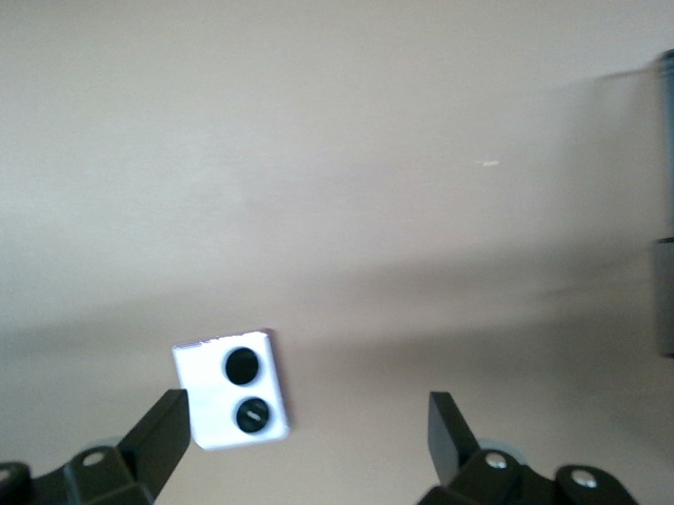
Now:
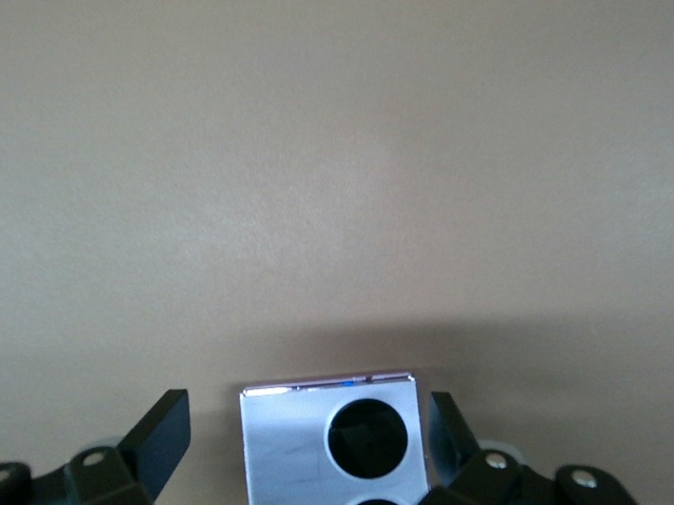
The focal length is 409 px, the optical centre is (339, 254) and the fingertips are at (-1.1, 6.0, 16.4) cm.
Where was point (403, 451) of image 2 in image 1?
[262, 374]
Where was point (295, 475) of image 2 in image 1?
[210, 394]
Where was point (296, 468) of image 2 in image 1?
[210, 390]
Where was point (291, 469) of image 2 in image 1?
[208, 391]
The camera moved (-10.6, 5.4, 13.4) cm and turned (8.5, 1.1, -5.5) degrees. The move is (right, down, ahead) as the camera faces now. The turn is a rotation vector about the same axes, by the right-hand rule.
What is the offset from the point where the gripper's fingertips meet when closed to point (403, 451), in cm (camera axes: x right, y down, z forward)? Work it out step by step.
Same point in image 1: (262, 374)
Lens distortion: small
Without the rotation = (262, 374) rotated by (-8.5, -1.1, 5.5) degrees = (234, 435)
Disparity in x = 234 - 403 = -169 px
Pixels from centre = 234 - 339 = -105 px
Depth = (focal length × move right - pixels from centre × move ahead) / disparity = (409 × (-10.6) - (-105) × 13.4) / (-169) = (-4335.4 - (-1407)) / (-169) = -2928.4 / (-169) = 17.3 cm
Right of the camera = (x - centre x) × depth / focal length = (403 - 339) × 17.3 / 409 = 2.7 cm
Down from the camera = (y - centre y) × depth / focal length = (451 - 254) × 17.3 / 409 = 8.3 cm
Offset = (right, down, depth) - fingertips = (2.7, 8.3, 17.3) - (-1.1, 6.0, 16.4) = (3.8, 2.3, 0.9) cm
If I closed now, would that point be between the fingertips? no
